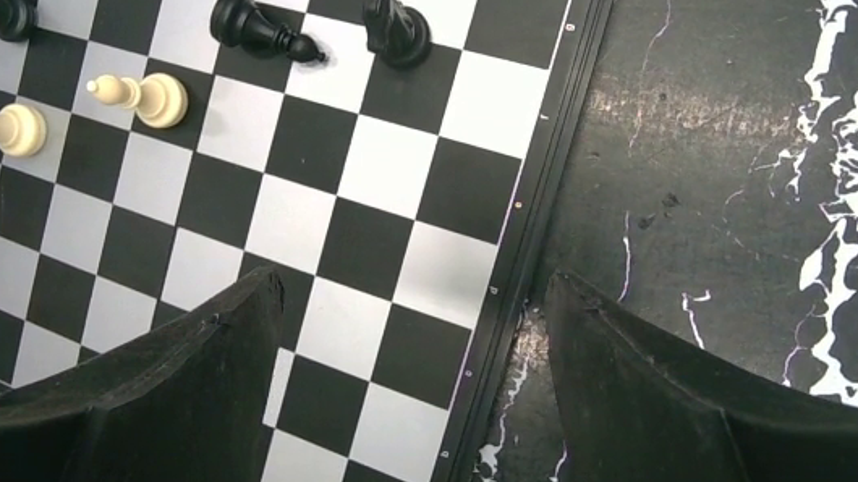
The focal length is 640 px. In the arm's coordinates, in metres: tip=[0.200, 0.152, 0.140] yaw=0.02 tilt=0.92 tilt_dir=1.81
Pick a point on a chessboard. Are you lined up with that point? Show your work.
Chessboard: pixel (392, 190)
Spot straight below the gripper: (489, 255)
Gap right in the picture ≈ -0.040 m
Gap up in the picture ≈ 0.027 m
Picture right, in the arm's axes = (cos(yaw), sin(yaw)) = (cos(0.02), sin(0.02)) = (1.000, 0.020)
Picture up, in the arm's axes = (-sin(yaw), cos(yaw)) = (-0.020, 1.000)
Move = gap right * picture right + gap up * picture up = -0.040 * (1.000, 0.020) + 0.027 * (-0.020, 1.000) = (-0.041, 0.026) m
New position = tip + move = (0.200, 0.152) + (-0.041, 0.026) = (0.159, 0.178) m
Distance to move = sqrt((-0.041)^2 + 0.026^2) = 0.049 m
Lined up (within 0.02 m)? 0.049 >= 0.02, so no
